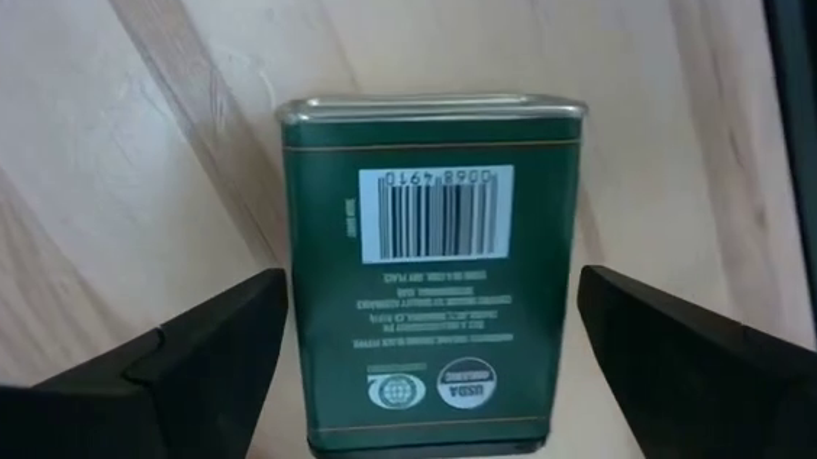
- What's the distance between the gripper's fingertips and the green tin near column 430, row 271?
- 0.019 meters
